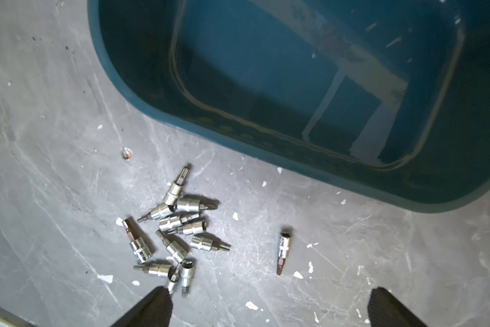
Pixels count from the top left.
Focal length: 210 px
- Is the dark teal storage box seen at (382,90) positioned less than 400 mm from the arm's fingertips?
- Yes
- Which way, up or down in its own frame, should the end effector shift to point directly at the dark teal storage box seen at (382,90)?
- Up
